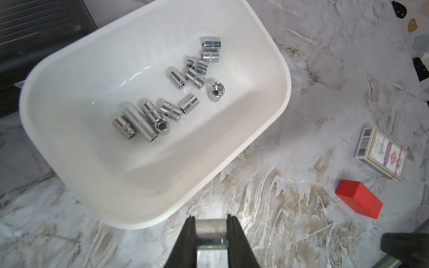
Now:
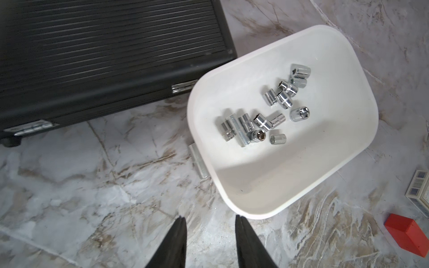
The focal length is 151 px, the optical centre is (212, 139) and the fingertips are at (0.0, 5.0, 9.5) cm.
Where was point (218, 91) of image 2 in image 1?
[103, 83]
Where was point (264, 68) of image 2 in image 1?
[160, 45]
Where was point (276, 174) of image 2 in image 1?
[195, 164]
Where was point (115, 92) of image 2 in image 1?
out of view
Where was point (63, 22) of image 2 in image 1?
out of view
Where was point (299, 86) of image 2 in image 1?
[211, 60]
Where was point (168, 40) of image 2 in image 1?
out of view
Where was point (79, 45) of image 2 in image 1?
out of view
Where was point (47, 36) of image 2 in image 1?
out of view
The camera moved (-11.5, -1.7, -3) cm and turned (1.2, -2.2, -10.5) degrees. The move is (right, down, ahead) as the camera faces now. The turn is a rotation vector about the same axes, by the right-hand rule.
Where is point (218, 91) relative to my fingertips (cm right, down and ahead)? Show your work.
Match in image 1: (103, 83)
Lens distortion: small
Corrected for the turn = (103, 83) rotated by (-1.2, 2.2, 10.5) degrees = (124, 70)
Disparity in x = 124 - 218 = -94 px
Pixels from centre = 124 - 212 = -88 px
Depth = (focal length · move right - pixels from centre · move ahead) / disparity = (151 · (-11.5) - (-88) · (-3)) / (-94) = (-1736.5 - 264) / (-94) = -2000.5 / (-94) = 21.3 cm
Right of the camera ≈ 0.9 cm
Down from the camera ≈ -6.3 cm
Offset = (right, down, depth) - fingertips = (0.9, -6.3, 21.3) - (0.0, 5.0, 9.5) = (0.9, -11.3, 11.8) cm
Would closing now pinch that exact spot? no
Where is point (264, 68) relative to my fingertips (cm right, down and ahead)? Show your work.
Match in image 1: (160, 45)
Lens distortion: small
Corrected for the turn = (160, 45) rotated by (-1.2, 2.2, 10.5) degrees = (184, 43)
Disparity in x = 184 - 264 = -80 px
Pixels from centre = 184 - 212 = -28 px
Depth = (focal length · move right - pixels from centre · move ahead) / disparity = (151 · (-11.5) - (-28) · (-3)) / (-80) = (-1736.5 - 84) / (-80) = -1820.5 / (-80) = 22.8 cm
Right of the camera ≈ 8.0 cm
Down from the camera ≈ -10.1 cm
Offset = (right, down, depth) - fingertips = (8.0, -10.1, 22.8) - (0.0, 5.0, 9.5) = (8.0, -15.1, 13.3) cm
Would closing now pinch that exact spot? no
